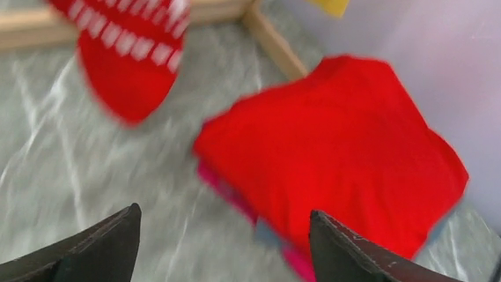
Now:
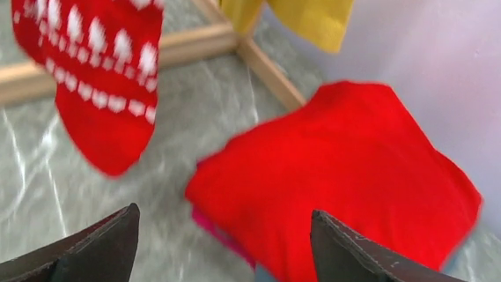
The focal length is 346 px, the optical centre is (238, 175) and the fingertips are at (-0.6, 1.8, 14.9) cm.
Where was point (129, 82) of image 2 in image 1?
[155, 29]
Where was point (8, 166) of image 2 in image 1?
[17, 114]
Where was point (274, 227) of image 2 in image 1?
[276, 185]
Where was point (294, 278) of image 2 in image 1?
[293, 233]
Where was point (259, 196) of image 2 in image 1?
[262, 156]
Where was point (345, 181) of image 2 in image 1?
[343, 150]
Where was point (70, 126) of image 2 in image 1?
[91, 72]
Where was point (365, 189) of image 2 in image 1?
[362, 158]
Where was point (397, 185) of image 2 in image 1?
[392, 157]
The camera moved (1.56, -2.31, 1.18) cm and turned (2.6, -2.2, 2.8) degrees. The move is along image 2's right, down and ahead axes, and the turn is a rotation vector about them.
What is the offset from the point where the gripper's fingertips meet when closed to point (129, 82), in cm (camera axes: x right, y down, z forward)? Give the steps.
In image 1: (155, 29)
Lens distortion: small
Without the rotation = (155, 29) rotated by (-2.6, 2.2, -2.8) degrees = (164, 52)
Parallax in x = 164 - 129 = 35 px
Pixels from centre = 164 - 238 = -74 px
Depth = (focal length * move right - pixels from centre * move ahead) / parallax = (346 * 1.56 - (-74) * 1.18) / 35 = (539.76 - (-87.32)) / 35 = 627.08 / 35 = 17.9 cm
Right of the camera = (x - centre x) * depth / focal length = (129 - 238) * 17.9 / 346 = -5.6 cm
Down from the camera = (y - centre y) * depth / focal length = (82 - 175) * 17.9 / 346 = -4.8 cm
Offset = (right, down, depth) - fingertips = (-5.6, -4.8, 17.9) - (-0.6, 1.8, 14.9) = (-5.0, -6.6, 3.0) cm
Is that point where the fingertips would close? no
